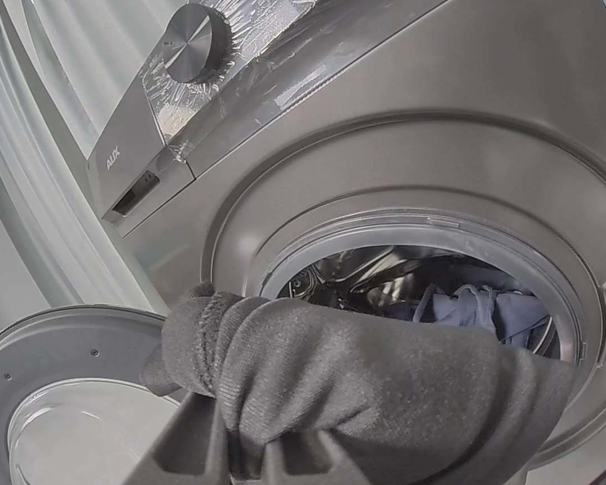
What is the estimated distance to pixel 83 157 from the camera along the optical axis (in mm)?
1049

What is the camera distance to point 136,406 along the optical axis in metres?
0.293

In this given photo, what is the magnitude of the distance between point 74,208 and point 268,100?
4.840 ft

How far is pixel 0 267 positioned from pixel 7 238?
15.47 inches

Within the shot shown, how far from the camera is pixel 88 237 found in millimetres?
1235

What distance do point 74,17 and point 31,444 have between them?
1435 millimetres

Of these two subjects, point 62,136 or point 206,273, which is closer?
point 206,273

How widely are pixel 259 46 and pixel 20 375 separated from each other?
0.428 meters

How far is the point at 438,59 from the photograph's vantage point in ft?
0.445

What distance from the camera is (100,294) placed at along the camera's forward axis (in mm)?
1545

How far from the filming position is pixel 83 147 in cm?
100.4

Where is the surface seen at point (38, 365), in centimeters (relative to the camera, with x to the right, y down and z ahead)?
(-29.6, 15.8, 24.4)

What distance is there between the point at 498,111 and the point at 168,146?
0.241 meters

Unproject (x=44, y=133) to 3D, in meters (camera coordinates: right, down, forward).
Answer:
(-1.228, -0.507, 0.999)

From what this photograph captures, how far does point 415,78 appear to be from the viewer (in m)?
0.145

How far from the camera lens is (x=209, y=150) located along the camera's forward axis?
0.726 ft

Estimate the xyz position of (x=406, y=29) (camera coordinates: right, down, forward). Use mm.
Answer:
(61, -110, 132)

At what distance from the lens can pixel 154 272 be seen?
36.2 cm

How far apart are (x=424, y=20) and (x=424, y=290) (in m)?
0.501

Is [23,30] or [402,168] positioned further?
[23,30]

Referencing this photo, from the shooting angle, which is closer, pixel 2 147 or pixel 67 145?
pixel 67 145

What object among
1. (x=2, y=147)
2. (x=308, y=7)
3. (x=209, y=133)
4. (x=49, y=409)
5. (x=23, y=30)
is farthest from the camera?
(x=2, y=147)

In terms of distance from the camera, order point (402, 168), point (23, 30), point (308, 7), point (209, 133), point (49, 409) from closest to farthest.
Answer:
point (308, 7), point (402, 168), point (209, 133), point (49, 409), point (23, 30)
